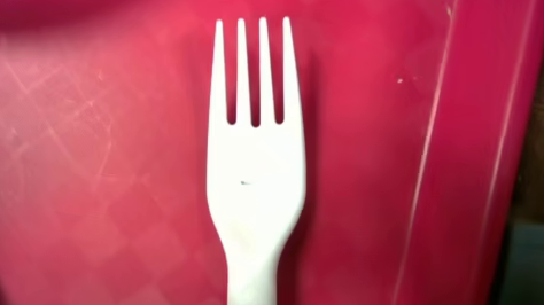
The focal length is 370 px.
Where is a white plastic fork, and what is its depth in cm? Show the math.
Location: (257, 178)
Edge pixels: (210, 209), (301, 209)
Apparent size = 301 − 210 = 91 px
Physical size ≈ 2.2 cm
Distance from the camera = focal length × physical size / apparent size = 370 × 2.2 / 91 = 8.9 cm
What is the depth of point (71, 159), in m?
0.102
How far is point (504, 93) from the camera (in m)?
0.086
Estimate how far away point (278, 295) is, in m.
0.101
